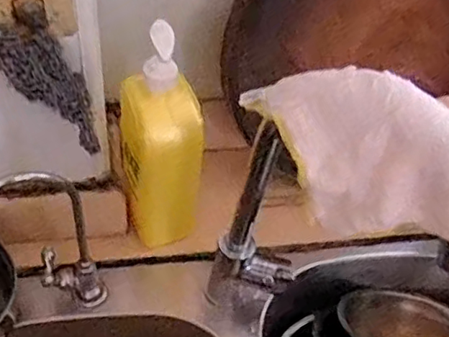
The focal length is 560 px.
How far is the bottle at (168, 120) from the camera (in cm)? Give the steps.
Edge pixels: (156, 19), (168, 245)
Physical span ≈ 25.4 cm
Span in pixels = √((168 − 156)² + (245 − 19)²) = 226 px
Depth = focal length × physical span ÷ span in pixels = 560 × 25.4 ÷ 226 = 62.9 cm
